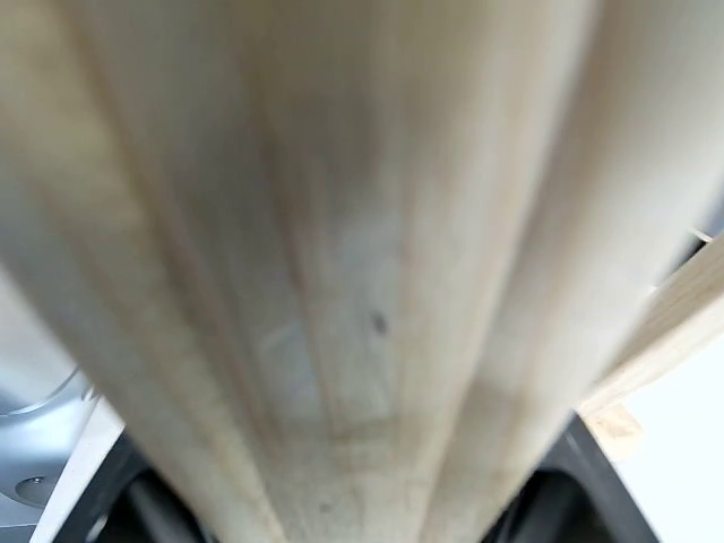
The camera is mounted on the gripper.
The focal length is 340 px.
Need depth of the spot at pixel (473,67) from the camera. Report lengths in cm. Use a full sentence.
Seen from the camera, the spot at pixel (473,67) lies at a depth of 4.5cm.
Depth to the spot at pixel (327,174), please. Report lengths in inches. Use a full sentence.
Relative to the camera, the spot at pixel (327,174) sits at a depth of 1.8in.
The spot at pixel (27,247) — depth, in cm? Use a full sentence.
The estimated depth of the spot at pixel (27,247) from the camera is 4.8cm.
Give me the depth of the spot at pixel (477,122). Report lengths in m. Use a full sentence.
From where the picture was taken, the spot at pixel (477,122) is about 0.046m away.
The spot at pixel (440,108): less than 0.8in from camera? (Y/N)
N
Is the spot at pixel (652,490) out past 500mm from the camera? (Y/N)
N
